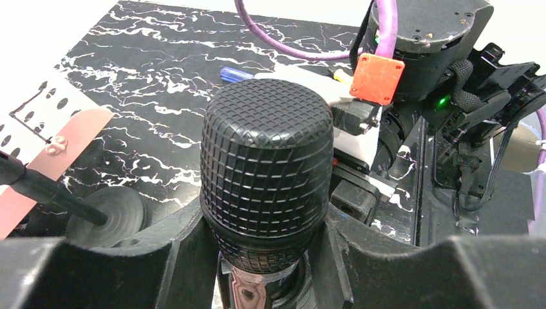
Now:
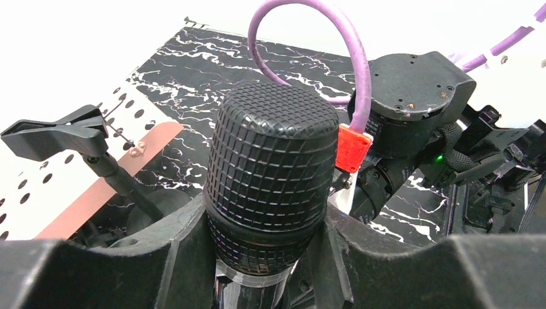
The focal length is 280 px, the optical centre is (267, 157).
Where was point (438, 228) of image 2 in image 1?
[408, 195]
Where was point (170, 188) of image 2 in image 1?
[116, 185]
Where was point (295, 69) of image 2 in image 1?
[246, 39]
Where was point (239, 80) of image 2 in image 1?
[186, 56]
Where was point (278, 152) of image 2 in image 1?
moved
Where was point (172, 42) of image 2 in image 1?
[107, 19]
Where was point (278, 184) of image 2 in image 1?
moved
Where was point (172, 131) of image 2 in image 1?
[100, 119]
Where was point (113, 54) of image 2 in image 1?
[33, 37]
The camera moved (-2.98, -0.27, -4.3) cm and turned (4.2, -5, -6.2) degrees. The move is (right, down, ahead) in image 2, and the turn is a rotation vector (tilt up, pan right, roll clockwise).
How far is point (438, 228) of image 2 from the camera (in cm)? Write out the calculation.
In image 1: (408, 195)
Lens distortion: small
Corrected for the turn = (408, 195) rotated by (-4.2, 5, 6.2) degrees = (436, 236)
Disparity in y = 236 - 228 = 8 px, too small to triangulate
Estimated depth ≈ 38.4 cm
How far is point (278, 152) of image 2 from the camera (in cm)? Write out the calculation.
In image 1: it moved, so can't triangulate
Estimated depth ≈ 7.5 cm
